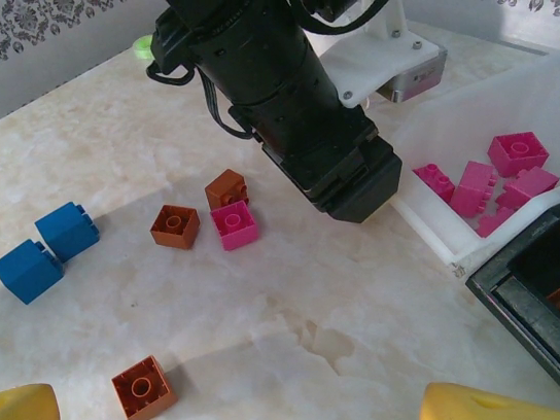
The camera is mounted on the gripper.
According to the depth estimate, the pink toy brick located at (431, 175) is 33.7 centimetres from the camera.
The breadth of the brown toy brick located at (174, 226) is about 3.8 centimetres.
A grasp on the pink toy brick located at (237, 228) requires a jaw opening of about 3.1 centimetres.
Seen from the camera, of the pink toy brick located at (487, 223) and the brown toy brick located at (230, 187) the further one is the brown toy brick.
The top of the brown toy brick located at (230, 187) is 3.1 centimetres above the table.
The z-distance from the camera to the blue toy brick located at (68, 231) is 35.1 centimetres.
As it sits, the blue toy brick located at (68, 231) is 3.2 centimetres tall.
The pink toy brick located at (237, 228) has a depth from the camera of 34.1 centimetres.
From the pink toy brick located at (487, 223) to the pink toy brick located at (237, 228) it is 18.8 centimetres.
